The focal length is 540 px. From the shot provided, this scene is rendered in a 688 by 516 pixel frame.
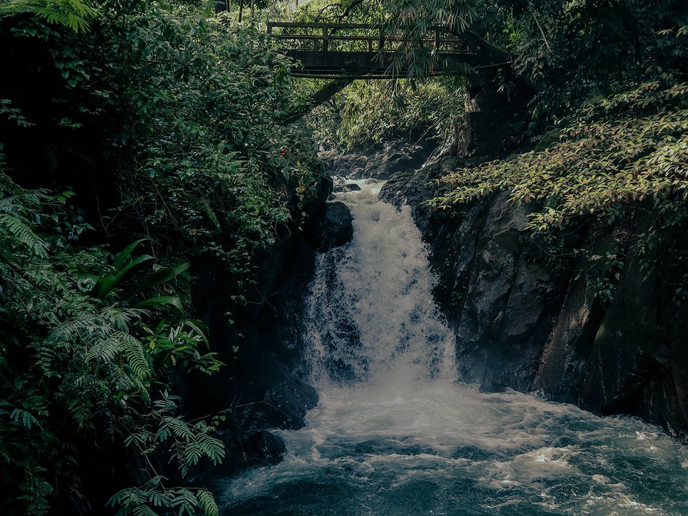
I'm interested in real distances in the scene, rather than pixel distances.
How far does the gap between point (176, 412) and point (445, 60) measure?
28.4ft

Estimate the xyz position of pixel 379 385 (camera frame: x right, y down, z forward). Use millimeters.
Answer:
(803, 2829, 11799)

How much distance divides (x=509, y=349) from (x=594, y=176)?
4789mm

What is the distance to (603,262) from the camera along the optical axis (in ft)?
29.8

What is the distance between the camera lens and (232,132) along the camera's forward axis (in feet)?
20.9

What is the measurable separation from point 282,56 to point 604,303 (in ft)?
21.2

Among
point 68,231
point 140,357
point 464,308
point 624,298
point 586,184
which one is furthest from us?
point 464,308

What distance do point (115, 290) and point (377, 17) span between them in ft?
27.6

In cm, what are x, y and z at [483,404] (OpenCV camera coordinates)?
(267, 279, 1008)

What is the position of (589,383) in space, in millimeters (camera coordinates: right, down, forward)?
(4226, 2162, 9063)

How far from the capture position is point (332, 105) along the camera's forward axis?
597 inches

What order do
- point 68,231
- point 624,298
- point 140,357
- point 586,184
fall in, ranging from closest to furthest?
point 140,357
point 68,231
point 586,184
point 624,298

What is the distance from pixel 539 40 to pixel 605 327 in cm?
556

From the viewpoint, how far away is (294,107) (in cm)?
741

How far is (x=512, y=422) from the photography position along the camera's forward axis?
903cm

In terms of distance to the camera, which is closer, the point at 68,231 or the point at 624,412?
the point at 68,231

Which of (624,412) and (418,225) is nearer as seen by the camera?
(624,412)

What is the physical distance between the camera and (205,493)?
2.94m

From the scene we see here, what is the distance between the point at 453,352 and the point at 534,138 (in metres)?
4.83

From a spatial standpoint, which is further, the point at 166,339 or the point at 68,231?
the point at 68,231

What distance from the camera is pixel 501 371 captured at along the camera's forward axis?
10.8 metres

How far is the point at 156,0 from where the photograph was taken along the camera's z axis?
5073mm

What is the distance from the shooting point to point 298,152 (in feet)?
25.2
